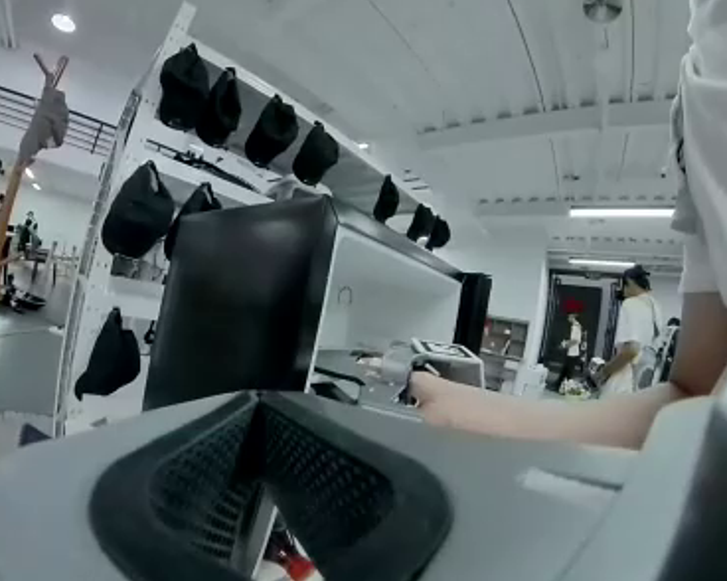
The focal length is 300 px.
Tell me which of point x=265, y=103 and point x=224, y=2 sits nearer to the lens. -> point x=265, y=103
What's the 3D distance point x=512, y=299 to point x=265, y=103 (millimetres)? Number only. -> 4878
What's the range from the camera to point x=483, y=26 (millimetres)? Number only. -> 1507
